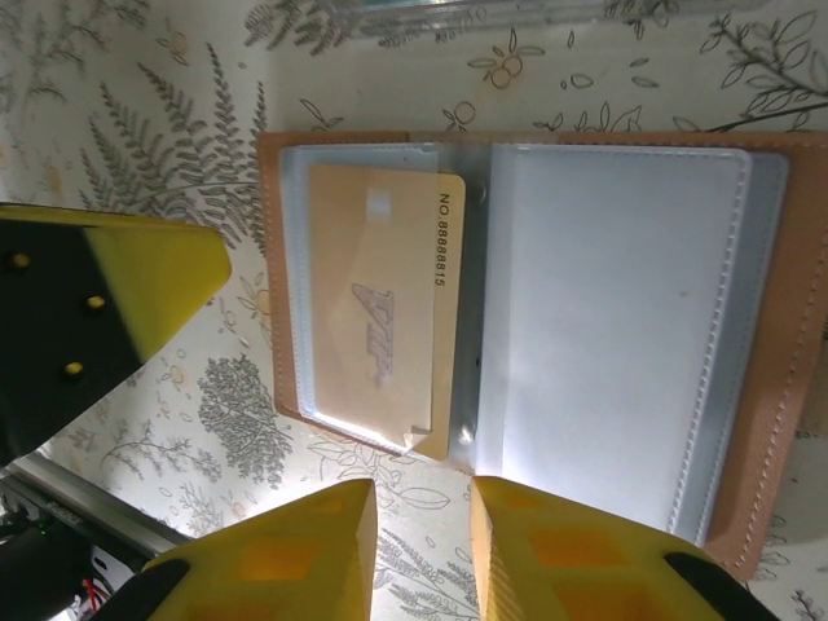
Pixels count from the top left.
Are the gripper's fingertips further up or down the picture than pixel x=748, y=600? up
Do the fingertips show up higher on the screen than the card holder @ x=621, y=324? no
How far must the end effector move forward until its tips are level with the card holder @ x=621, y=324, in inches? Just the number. 1.4
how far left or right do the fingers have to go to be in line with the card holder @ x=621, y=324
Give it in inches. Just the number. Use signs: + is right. 1.8
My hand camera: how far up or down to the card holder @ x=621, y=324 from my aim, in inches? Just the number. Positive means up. 0.8
